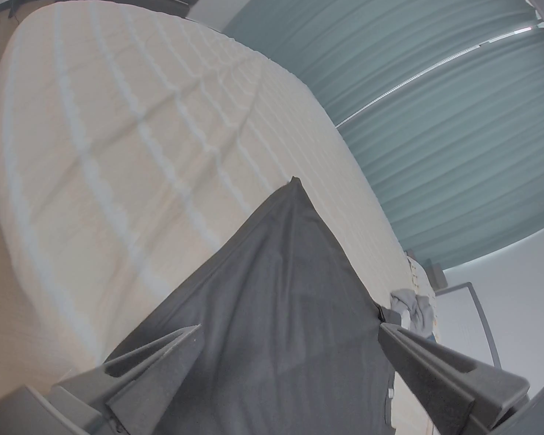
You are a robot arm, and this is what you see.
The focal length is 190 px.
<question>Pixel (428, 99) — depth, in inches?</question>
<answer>41.1 inches.</answer>
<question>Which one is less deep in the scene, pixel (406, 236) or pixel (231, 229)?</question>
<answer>Pixel (231, 229).</answer>
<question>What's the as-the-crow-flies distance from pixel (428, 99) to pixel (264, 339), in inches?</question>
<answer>70.7 inches.</answer>
